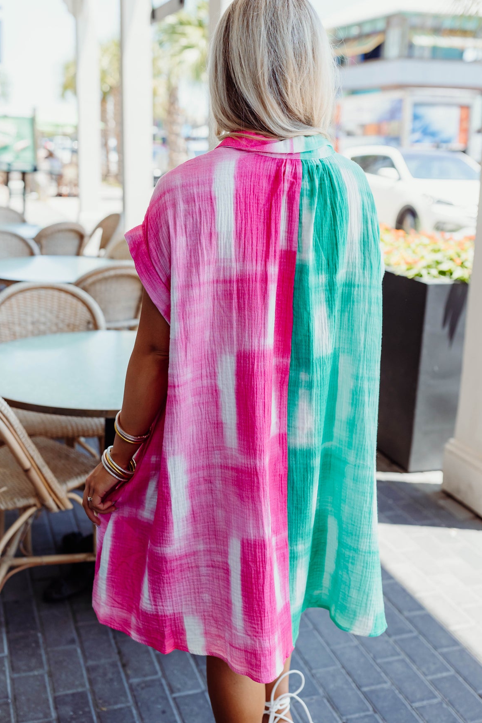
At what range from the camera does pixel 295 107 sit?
1.20 m

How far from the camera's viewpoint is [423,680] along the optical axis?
2.08 metres

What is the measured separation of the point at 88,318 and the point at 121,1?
4.48m

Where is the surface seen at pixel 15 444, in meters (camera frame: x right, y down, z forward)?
(-0.61, 0.22, 1.94)

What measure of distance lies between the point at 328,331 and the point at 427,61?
125ft

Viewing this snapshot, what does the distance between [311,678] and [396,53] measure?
124 ft

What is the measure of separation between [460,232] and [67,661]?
7636mm

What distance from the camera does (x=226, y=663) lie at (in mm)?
1373

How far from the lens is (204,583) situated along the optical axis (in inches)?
52.4

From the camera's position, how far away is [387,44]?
35556mm

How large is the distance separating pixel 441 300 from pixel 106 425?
1.73 metres

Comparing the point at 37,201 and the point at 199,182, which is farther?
the point at 37,201

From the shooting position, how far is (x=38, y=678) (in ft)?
6.62

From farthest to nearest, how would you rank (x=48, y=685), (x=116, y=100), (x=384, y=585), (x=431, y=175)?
(x=116, y=100)
(x=431, y=175)
(x=384, y=585)
(x=48, y=685)

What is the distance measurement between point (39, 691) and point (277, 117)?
162 cm

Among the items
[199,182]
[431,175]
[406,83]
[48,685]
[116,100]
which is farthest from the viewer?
[406,83]

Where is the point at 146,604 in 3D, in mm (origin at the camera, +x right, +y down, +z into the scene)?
(-171, 438, 1324)

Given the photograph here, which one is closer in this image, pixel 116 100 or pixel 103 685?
pixel 103 685

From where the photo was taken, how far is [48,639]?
218cm

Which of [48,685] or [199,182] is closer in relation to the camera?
[199,182]

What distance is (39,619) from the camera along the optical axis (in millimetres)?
2273

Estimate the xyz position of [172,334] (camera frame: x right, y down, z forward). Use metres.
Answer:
(-0.11, -0.04, 1.19)

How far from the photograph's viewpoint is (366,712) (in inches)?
76.8
